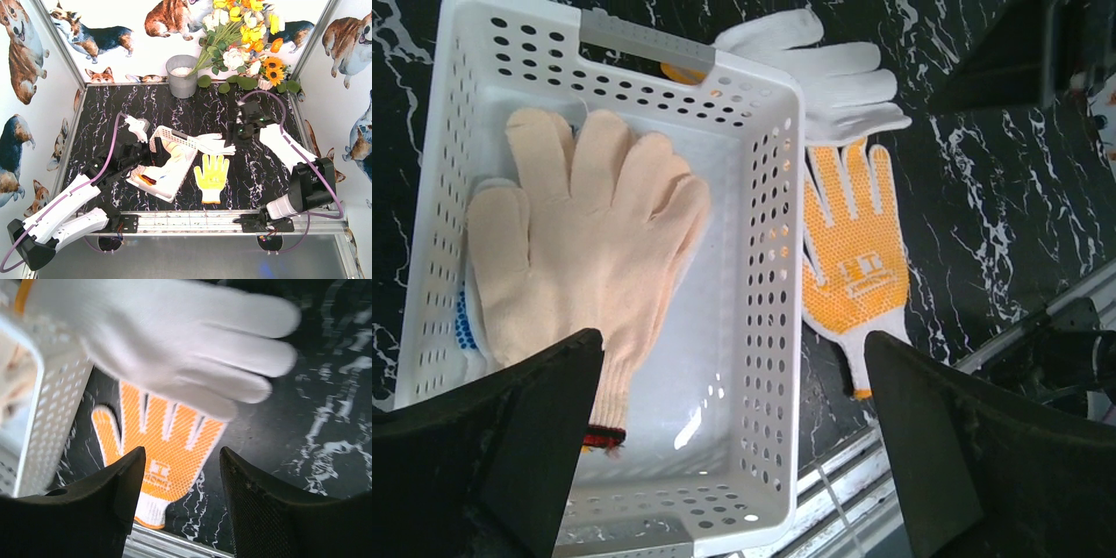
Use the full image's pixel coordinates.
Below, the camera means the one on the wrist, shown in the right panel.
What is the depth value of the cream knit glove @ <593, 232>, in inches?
Somewhere near 11.5 in.
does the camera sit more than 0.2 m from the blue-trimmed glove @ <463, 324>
yes
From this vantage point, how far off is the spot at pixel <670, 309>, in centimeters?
Close to 33.7 cm.
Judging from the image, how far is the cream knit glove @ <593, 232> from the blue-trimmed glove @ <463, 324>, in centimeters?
Just about 9.7 cm.
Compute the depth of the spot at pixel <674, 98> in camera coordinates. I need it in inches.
The depth is 12.4 in.
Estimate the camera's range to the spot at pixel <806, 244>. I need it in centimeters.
That's 38.9 cm.
